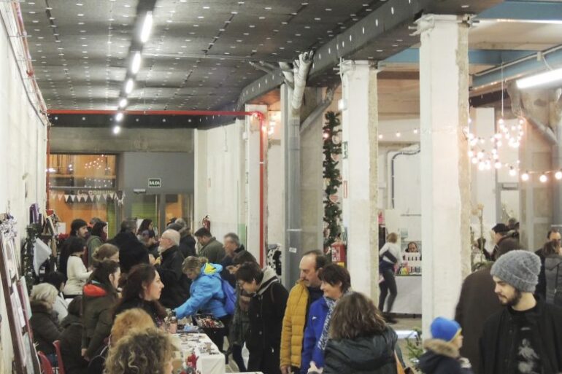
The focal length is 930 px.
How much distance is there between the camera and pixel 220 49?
47.7 feet

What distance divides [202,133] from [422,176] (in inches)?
680

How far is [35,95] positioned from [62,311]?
257 inches

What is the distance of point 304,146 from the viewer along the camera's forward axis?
51.8 ft

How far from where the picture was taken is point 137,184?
2678 cm

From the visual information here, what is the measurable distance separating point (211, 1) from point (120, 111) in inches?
239

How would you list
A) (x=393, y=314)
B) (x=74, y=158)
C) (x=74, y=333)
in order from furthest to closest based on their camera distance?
1. (x=74, y=158)
2. (x=393, y=314)
3. (x=74, y=333)

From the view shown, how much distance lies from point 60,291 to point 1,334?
3.37m

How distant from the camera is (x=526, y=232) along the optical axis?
1870cm

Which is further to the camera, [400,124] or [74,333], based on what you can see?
[400,124]

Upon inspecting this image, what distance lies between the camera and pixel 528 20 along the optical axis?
11.3 meters

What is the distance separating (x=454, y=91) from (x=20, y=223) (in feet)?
17.9

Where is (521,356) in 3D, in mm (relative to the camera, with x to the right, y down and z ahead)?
(1061, 747, 4094)

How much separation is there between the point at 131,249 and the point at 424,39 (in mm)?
3720

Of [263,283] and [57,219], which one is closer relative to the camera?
[263,283]

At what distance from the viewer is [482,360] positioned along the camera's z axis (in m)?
4.33

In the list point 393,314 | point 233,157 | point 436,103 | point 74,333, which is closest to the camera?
point 74,333

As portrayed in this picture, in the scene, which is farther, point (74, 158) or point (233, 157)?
point (74, 158)

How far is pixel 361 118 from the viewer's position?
41.5 ft

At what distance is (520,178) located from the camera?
740 inches

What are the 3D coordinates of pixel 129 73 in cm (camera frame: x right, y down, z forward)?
(-282, -211, 1727)

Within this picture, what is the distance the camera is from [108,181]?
1090 inches

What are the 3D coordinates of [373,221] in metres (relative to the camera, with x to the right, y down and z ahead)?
(1.26, 0.48, 12.67)
